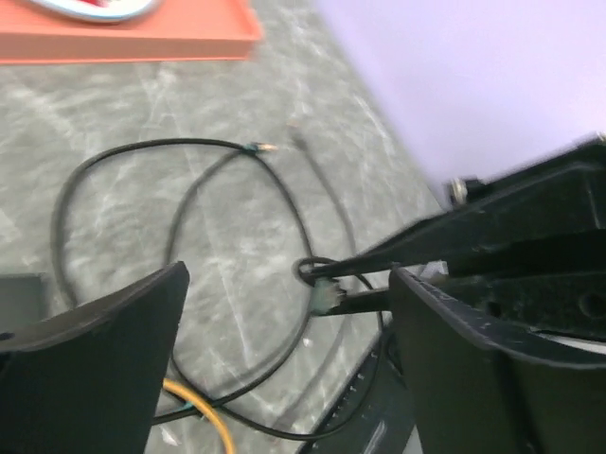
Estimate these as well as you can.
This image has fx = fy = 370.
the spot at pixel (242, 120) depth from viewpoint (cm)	49
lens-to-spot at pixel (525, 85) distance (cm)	58
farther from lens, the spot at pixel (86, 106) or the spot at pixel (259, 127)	spot at pixel (259, 127)
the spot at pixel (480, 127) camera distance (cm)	65
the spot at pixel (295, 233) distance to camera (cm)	49
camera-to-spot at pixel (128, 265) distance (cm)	35
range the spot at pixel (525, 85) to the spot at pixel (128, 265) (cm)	62
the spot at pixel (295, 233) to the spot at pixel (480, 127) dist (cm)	41
